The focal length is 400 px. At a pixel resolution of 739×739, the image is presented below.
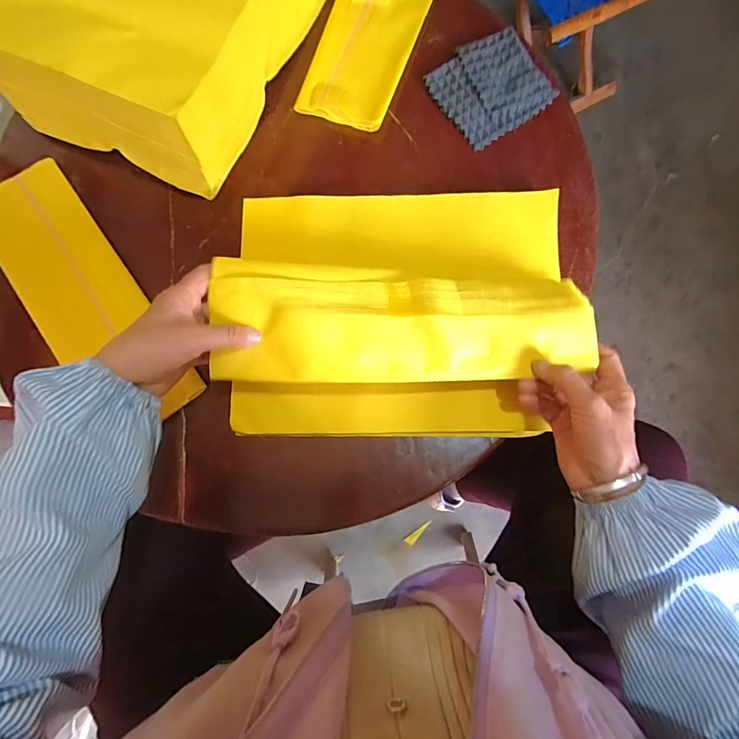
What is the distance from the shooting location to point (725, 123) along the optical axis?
1118mm

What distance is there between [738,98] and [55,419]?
5.759ft

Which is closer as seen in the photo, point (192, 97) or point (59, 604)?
point (59, 604)

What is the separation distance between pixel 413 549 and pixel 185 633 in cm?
55.1

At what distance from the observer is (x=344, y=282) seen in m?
0.39

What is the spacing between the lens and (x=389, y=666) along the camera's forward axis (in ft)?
0.83

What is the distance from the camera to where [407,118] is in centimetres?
49.9

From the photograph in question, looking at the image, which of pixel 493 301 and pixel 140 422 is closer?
pixel 140 422

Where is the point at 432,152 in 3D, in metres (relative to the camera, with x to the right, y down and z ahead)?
(0.077, -0.266, 0.495)

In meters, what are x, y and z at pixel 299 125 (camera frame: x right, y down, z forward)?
(-0.087, -0.305, 0.503)

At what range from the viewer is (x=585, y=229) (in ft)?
1.53

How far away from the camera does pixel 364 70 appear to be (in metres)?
0.50

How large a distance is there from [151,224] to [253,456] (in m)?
0.30

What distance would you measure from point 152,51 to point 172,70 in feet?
0.11

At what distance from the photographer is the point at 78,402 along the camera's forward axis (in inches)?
10.97

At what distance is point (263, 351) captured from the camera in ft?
1.20

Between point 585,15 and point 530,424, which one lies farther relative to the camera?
point 585,15

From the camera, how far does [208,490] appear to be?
1.435 ft

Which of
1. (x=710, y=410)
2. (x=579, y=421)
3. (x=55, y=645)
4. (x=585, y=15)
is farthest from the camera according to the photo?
(x=710, y=410)

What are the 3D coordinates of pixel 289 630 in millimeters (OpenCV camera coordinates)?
(-54, 176, 272)

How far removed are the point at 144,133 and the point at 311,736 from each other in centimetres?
52.7

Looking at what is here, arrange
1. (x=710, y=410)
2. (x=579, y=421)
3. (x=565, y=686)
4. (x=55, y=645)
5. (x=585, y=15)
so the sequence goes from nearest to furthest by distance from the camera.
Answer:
(x=565, y=686) → (x=55, y=645) → (x=579, y=421) → (x=585, y=15) → (x=710, y=410)

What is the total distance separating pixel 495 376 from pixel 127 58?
17.67 inches
